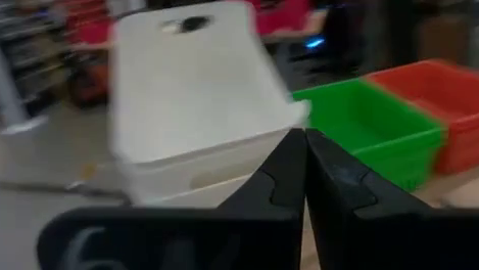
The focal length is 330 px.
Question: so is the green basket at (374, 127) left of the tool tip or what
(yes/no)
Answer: No

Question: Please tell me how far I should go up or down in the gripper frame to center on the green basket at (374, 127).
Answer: Down 11.9 centimetres

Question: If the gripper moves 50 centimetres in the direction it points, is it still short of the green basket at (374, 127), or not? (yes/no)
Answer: No

